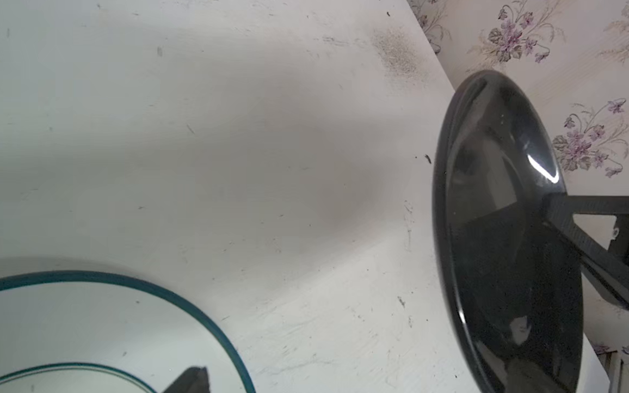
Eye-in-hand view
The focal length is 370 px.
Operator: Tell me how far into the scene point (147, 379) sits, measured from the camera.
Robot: 19.6 cm
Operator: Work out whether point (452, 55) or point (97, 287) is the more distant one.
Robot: point (452, 55)
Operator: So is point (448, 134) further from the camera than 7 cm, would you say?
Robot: yes
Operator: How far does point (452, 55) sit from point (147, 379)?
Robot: 67.6 cm
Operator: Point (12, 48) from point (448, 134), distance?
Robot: 24.6 cm
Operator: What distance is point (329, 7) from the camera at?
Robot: 45.5 cm
